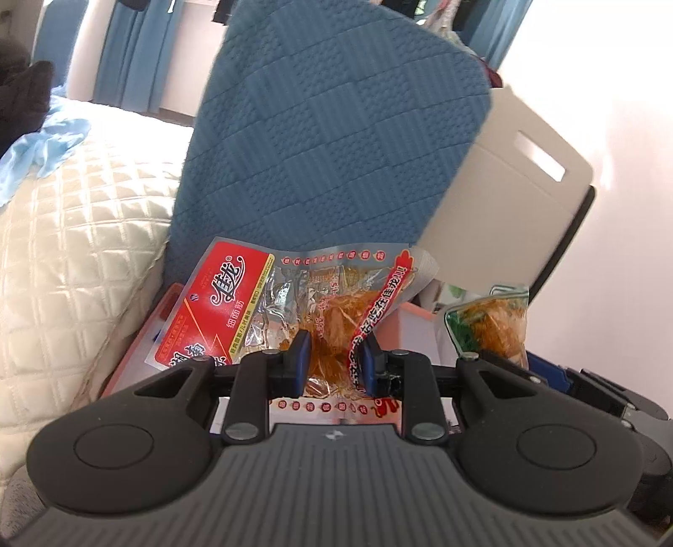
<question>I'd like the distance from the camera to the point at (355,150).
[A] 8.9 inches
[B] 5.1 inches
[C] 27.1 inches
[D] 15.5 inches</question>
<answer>[D]</answer>
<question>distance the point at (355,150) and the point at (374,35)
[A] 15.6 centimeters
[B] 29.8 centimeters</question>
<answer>[A]</answer>
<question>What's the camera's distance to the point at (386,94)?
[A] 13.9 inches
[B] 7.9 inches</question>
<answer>[A]</answer>
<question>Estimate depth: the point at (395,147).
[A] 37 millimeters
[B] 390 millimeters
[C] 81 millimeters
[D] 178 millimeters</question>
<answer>[B]</answer>
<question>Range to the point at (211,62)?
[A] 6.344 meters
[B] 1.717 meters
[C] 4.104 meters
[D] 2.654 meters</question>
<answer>[B]</answer>
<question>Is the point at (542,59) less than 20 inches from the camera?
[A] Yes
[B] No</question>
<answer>[B]</answer>
